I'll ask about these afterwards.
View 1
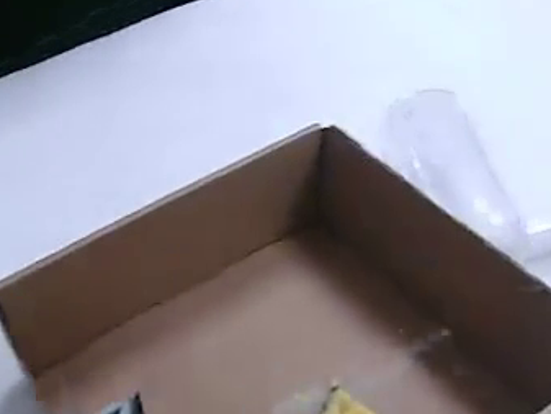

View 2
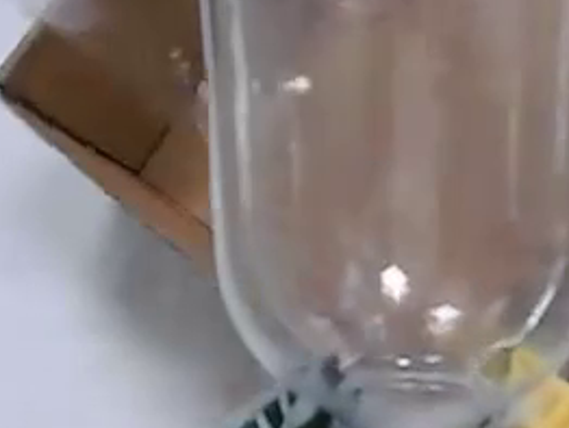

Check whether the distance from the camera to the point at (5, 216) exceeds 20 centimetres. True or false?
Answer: True.
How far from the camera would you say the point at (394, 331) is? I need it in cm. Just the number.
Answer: 11.7
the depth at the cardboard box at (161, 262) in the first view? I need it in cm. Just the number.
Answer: 31.1
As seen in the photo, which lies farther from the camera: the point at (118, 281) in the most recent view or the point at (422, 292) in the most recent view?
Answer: point at (118, 281) in the most recent view
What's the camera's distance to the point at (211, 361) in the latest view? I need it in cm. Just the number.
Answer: 26.9
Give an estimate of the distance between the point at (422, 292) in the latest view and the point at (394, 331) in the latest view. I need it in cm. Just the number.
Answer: 0.6
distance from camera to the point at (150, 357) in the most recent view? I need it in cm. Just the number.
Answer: 28.0
